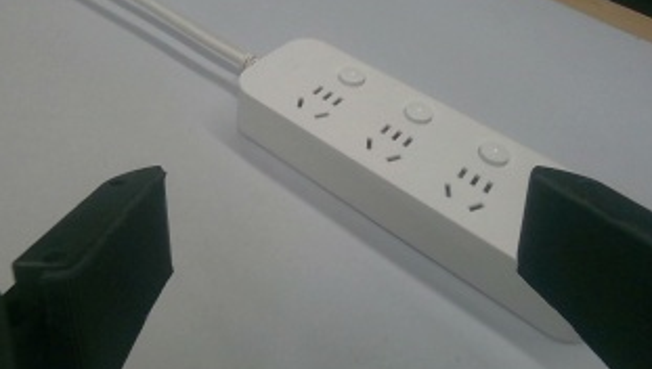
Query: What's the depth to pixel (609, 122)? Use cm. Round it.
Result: The camera is 30 centimeters from pixel (609, 122).
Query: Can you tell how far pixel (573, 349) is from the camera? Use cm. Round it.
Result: Pixel (573, 349) sits about 20 centimeters away.
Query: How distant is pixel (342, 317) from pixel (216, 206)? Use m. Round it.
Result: Approximately 0.08 meters.
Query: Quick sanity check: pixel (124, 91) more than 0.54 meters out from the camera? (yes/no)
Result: no
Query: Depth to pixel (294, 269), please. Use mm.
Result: Estimated at 199 millimeters.
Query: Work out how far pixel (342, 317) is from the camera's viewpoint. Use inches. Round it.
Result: Close to 7 inches.
